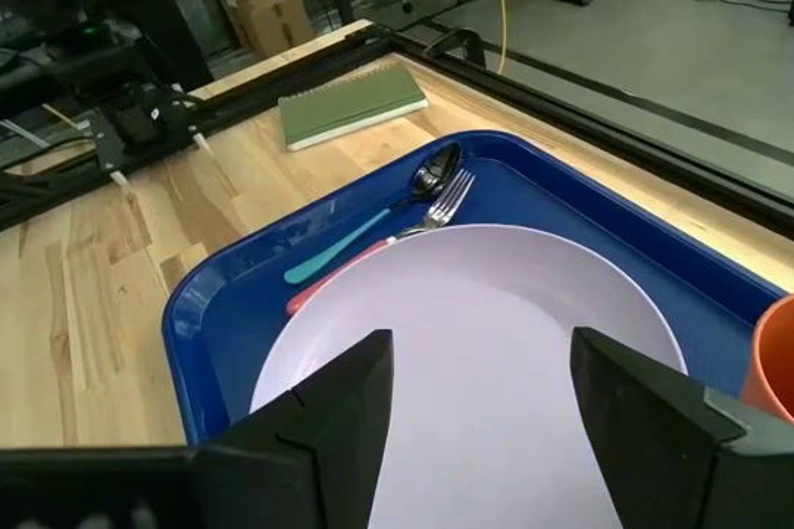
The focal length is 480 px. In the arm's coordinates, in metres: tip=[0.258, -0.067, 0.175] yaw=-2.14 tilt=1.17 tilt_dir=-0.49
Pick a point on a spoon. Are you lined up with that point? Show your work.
Spoon: at (316, 263)
Where the gripper would land if lowered straight down: below the image
Gap right in the image ≈ -0.158 m
Gap up in the image ≈ 0.236 m
Image right, in the arm's axes = (cos(yaw), sin(yaw)) = (cos(-2.14), sin(-2.14)) = (-0.539, -0.842)
Image up, in the arm's axes = (-sin(yaw), cos(yaw)) = (0.842, -0.539)
Move = gap right · image right + gap up · image up = -0.158 · (-0.539, -0.842) + 0.236 · (0.842, -0.539) = (0.284, 0.006) m
New position = tip + move = (0.258, -0.067) + (0.284, 0.006) = (0.542, -0.061) m
Distance to move = √(0.284² + 0.006²) = 0.284 m
Lined up (within 0.02 m)? 0.284 ≥ 0.02, so no
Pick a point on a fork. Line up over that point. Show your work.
Fork: at (441, 209)
Where the gripper would land if lowered straight down: below the image
Gap right in the image ≈ -0.047 m
Gap up in the image ≈ 0.282 m
Image right, in the arm's axes = (cos(yaw), sin(yaw)) = (cos(-2.14), sin(-2.14)) = (-0.539, -0.842)
Image up, in the arm's axes = (-sin(yaw), cos(yaw)) = (0.842, -0.539)
Move = gap right · image right + gap up · image up = -0.047 · (-0.539, -0.842) + 0.282 · (0.842, -0.539) = (0.263, -0.112) m
New position = tip + move = (0.258, -0.067) + (0.263, -0.112) = (0.521, -0.179) m
Distance to move = √(0.263² + (-0.112)²) = 0.286 m
Lined up before the move (within 0.02 m)? 0.286 ≥ 0.02, so no
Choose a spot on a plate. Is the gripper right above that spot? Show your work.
Plate: at (469, 287)
Where the gripper would land if lowered straight down: below the image
Gap right in the image ≈ -0.027 m
Gap up in the image ≈ 0.185 m
Image right, in the arm's axes = (cos(yaw), sin(yaw)) = (cos(-2.14), sin(-2.14)) = (-0.539, -0.842)
Image up, in the arm's axes = (-sin(yaw), cos(yaw)) = (0.842, -0.539)
Move = gap right · image right + gap up · image up = -0.027 · (-0.539, -0.842) + 0.185 · (0.842, -0.539) = (0.170, -0.077) m
New position = tip + move = (0.258, -0.067) + (0.170, -0.077) = (0.428, -0.144) m
Distance to move = √(0.170² + (-0.077)²) = 0.187 m
Lined up (within 0.02 m)? 0.187 ≥ 0.02, so no
